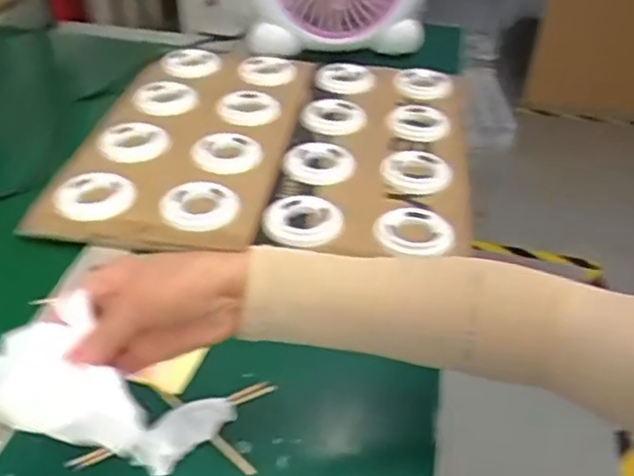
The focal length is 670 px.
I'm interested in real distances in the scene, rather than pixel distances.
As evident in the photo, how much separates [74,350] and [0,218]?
1.678 ft

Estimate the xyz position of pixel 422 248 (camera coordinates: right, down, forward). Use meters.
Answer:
(0.098, 0.009, 0.630)

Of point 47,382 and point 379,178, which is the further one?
point 379,178

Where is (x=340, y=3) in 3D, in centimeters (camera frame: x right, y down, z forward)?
(3.8, -38.3, 110.0)

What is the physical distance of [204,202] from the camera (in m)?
0.694

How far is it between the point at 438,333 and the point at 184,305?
0.523ft

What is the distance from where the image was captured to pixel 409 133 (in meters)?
0.846

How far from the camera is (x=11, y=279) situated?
2.837 feet

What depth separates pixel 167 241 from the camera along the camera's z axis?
64.4 cm

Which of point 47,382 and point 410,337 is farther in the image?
point 410,337

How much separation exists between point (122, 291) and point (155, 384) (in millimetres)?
141

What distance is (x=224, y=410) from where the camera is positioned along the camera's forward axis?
19.59 inches

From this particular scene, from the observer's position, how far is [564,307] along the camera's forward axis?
1.365 ft

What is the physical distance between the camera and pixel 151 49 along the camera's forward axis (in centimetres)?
127.3

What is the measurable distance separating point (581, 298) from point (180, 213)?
396mm

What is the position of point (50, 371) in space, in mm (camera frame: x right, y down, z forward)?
(-149, 75, 377)

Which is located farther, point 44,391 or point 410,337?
point 410,337

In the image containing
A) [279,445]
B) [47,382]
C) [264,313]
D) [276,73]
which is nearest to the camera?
[47,382]

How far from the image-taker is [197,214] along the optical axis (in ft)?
2.198

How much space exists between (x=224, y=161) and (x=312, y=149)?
3.99 inches

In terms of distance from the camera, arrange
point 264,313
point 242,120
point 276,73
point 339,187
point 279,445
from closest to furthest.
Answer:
point 264,313
point 279,445
point 339,187
point 242,120
point 276,73

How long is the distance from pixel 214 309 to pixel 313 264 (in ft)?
0.226

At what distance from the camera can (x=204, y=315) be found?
15.85 inches
